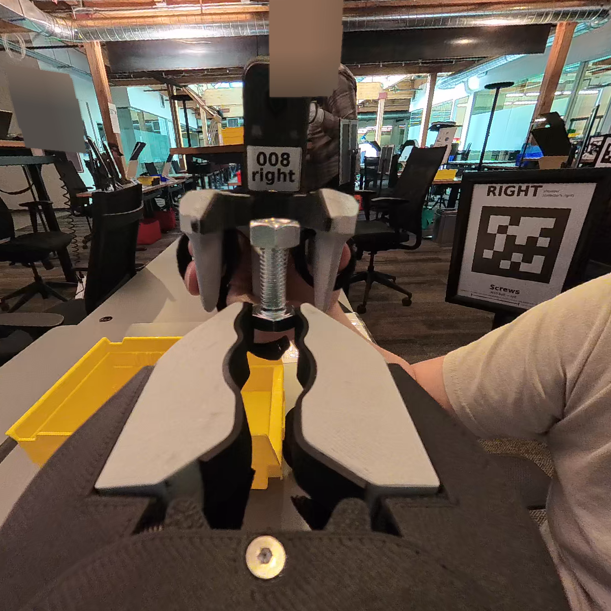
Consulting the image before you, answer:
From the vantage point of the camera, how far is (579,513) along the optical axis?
31.4cm

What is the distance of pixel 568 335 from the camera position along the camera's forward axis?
0.320 meters

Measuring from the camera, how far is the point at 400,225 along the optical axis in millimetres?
2437

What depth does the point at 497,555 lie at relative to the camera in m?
0.054

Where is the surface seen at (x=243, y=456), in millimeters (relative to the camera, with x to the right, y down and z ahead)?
(-15, 36, 74)

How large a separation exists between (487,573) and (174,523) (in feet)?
0.168

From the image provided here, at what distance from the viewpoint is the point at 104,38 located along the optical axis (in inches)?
186.97

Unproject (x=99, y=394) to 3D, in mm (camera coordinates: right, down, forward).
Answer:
(-323, 140, 469)

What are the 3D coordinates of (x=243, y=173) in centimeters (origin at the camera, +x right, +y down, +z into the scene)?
(-5.1, -9.9, 25.5)

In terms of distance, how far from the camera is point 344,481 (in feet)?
0.209

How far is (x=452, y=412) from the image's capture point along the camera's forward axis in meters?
0.379

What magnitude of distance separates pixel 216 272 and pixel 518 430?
356 mm

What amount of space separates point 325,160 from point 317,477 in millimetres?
2061

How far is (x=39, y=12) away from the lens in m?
4.215

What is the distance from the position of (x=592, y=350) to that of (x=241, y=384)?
13.01 inches

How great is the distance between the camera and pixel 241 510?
1.140ft

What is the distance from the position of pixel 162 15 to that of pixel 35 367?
5.990 m
